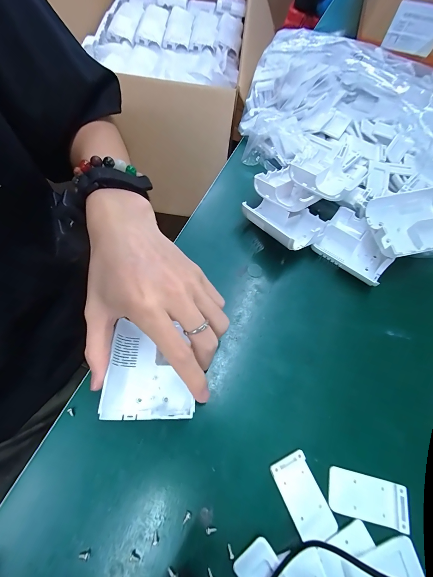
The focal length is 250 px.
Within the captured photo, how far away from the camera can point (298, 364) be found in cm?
23.2

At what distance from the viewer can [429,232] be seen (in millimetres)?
267

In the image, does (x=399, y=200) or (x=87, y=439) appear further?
(x=399, y=200)

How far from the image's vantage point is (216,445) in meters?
0.201

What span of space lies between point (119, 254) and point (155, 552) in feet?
0.676

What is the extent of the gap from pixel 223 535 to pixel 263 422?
78 millimetres

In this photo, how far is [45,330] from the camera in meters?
0.321

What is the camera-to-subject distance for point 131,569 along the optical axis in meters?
0.166

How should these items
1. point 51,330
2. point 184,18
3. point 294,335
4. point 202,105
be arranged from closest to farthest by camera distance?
1. point 294,335
2. point 51,330
3. point 202,105
4. point 184,18

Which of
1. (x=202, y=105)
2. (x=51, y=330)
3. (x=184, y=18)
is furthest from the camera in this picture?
(x=184, y=18)

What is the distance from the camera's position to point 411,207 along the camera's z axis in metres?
0.280

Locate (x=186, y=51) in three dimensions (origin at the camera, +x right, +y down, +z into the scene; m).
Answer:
(-0.074, -0.595, 0.625)

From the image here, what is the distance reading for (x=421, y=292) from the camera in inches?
11.51

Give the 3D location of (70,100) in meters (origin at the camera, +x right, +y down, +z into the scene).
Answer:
(-0.134, -0.172, 0.227)

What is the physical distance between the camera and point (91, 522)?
0.175m

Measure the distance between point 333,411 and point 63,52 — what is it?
0.386 m

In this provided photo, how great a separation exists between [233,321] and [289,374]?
7.1 cm

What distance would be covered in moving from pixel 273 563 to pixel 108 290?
214 millimetres

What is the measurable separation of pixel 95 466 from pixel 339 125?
0.467 metres

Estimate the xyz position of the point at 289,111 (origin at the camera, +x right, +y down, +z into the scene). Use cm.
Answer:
(10.3, -25.1, 35.3)

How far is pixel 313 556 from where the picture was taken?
0.540 ft

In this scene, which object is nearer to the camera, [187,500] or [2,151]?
[187,500]

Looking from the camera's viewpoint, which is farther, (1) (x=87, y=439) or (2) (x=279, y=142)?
(2) (x=279, y=142)
